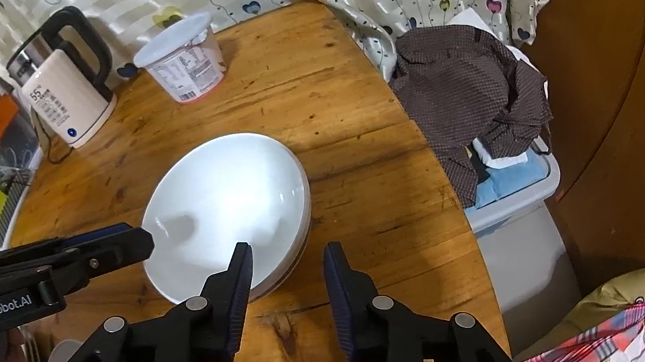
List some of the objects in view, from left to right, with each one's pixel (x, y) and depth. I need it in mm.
white plastic tub: [185, 59]; 291 mm
white bowl: [229, 190]; 182 mm
brown checkered cloth: [460, 84]; 426 mm
light blue cloth: [502, 183]; 435 mm

